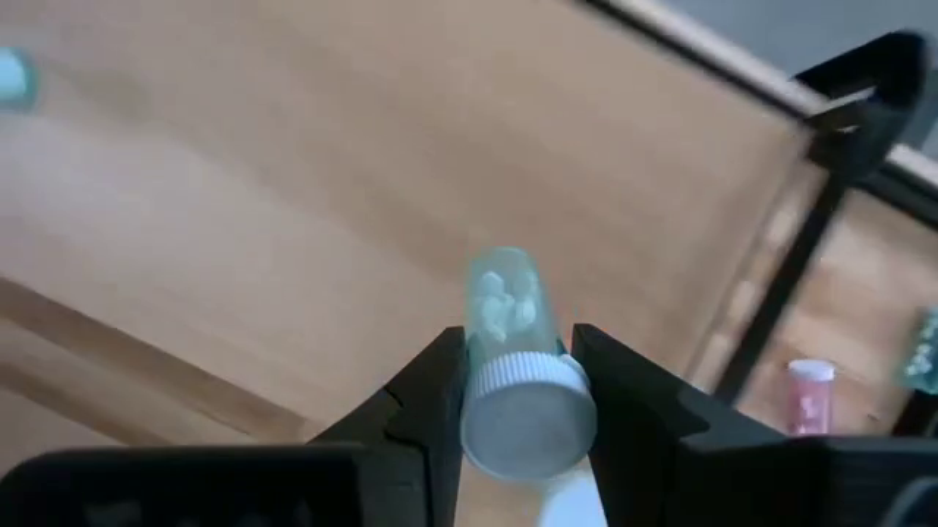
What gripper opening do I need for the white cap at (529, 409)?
0.024 m
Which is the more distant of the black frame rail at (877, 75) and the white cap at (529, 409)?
The black frame rail
